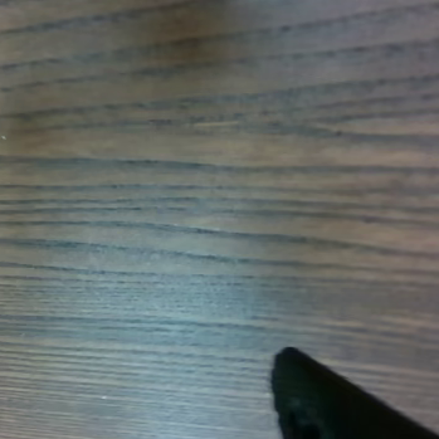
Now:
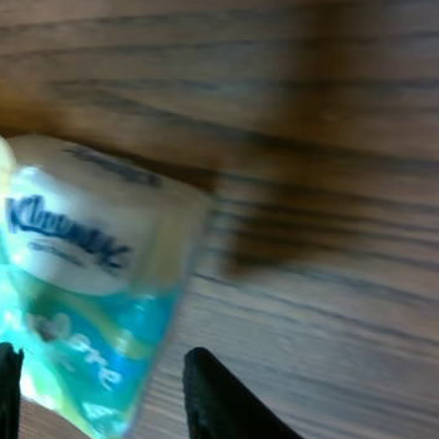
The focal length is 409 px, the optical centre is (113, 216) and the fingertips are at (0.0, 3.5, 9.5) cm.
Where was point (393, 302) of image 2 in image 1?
[88, 252]
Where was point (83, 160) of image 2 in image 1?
out of view
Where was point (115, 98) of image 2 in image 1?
out of view
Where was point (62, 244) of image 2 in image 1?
out of view
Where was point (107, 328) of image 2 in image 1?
out of view
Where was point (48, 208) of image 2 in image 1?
out of view
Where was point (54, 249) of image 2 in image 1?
out of view
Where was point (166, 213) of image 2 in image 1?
out of view
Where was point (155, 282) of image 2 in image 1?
out of view
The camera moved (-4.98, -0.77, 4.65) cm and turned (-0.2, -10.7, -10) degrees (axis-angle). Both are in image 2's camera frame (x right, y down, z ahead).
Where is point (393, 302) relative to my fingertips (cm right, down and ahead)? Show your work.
Match in image 1: (88, 252)
Lens distortion: small
Corrected for the turn = (88, 252) rotated by (0.2, 10.7, 10) degrees = (158, 253)
Parallax in x = 158 - 393 = -235 px
Pixels from centre = 158 - 113 = 45 px
Depth = (focal length * move right - pixels from centre * move ahead) / parallax = (409 * (-4.98) - 45 * 4.65) / (-235) = (-2036.82 - 209.25) / (-235) = -2246.07 / (-235) = 9.6 cm
Right of the camera = (x - centre x) * depth / focal length = (393 - 113) * 9.6 / 409 = 6.6 cm
Down from the camera = (y - centre y) * depth / focal length = (302 - 216) * 9.6 / 409 = 2.0 cm
Offset = (right, down, depth) - fingertips = (6.6, 2.0, 9.6) - (0.0, 3.5, 9.5) = (6.6, -1.5, 0.1) cm
Between the fingers? no
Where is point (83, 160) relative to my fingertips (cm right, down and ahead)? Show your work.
Match in image 1: out of view, so can't triangulate
Depth by eye ~ 9.6 cm
Right of the camera = (x - centre x) * depth / focal length = (83 - 113) * 9.6 / 409 = -0.7 cm
Down from the camera = (y - centre y) * depth / focal length = (160 - 216) * 9.6 / 409 = -1.3 cm
Offset = (right, down, depth) - fingertips = (-0.7, -1.3, 9.6) - (0.0, 3.5, 9.5) = (-0.7, -4.8, 0.1) cm
Between the fingers? no
